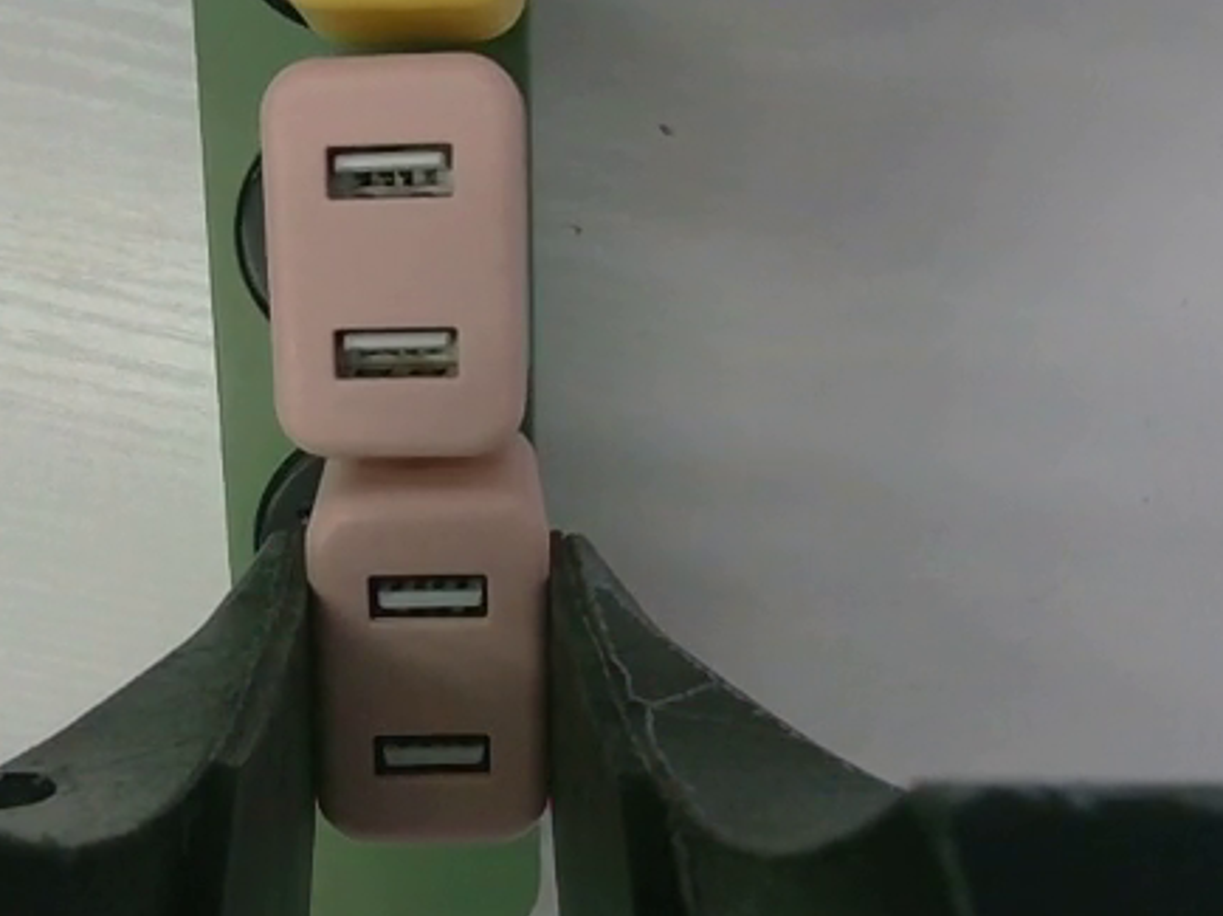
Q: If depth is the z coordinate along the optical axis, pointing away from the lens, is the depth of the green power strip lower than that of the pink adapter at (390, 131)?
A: No.
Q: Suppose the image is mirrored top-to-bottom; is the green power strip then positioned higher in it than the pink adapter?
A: Yes.
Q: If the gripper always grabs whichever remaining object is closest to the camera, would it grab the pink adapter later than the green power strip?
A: No.
